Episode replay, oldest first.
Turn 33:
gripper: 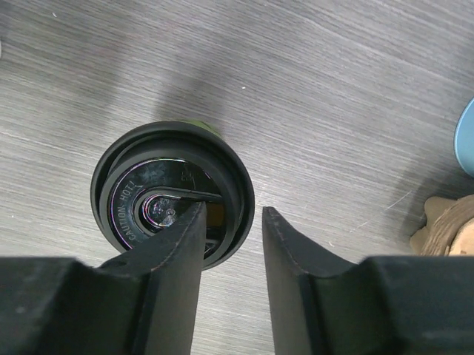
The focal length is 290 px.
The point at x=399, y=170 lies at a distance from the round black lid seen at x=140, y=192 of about 24.6 centimetres.
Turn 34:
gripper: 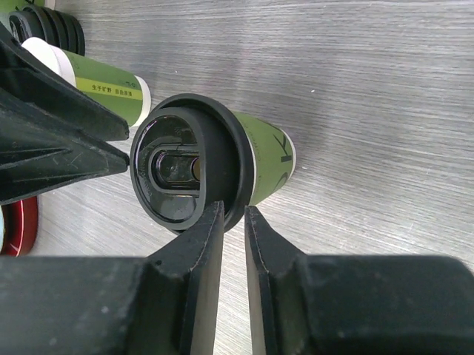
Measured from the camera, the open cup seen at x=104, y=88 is 27.9 centimetres away.
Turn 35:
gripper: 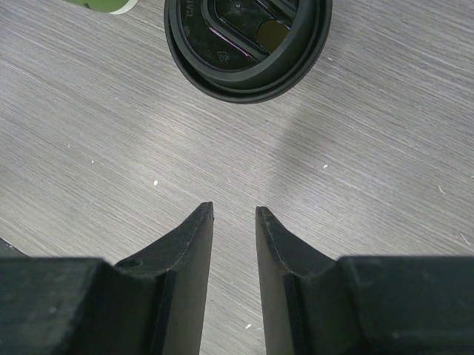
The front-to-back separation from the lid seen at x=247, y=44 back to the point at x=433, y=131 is 9.1 centimetres.
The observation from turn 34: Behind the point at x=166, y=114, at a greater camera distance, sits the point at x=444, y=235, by 4.2 centimetres.
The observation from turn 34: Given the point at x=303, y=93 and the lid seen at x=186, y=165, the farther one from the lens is the point at x=303, y=93.
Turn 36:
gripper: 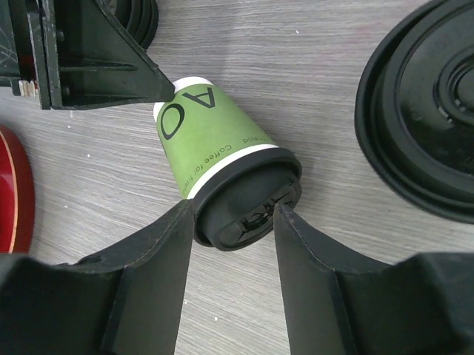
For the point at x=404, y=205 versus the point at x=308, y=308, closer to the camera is the point at x=308, y=308.
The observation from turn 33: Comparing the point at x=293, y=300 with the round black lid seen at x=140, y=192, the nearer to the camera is the point at x=293, y=300.
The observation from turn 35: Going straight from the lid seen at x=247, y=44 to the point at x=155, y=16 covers 17.8 centimetres.
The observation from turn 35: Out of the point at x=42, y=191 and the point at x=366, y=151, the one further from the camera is the point at x=42, y=191.
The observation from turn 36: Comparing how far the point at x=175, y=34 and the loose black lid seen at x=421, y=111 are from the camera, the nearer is the loose black lid seen at x=421, y=111.
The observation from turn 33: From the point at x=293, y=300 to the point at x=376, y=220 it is 26.2 centimetres.
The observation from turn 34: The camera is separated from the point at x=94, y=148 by 17.3 centimetres.
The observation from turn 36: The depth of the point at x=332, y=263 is 7.4 centimetres.
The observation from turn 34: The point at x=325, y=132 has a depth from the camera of 23.7 centimetres.
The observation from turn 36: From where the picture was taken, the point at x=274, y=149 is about 17.3 centimetres away.
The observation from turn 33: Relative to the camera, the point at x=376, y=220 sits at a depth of 29.7 centimetres.
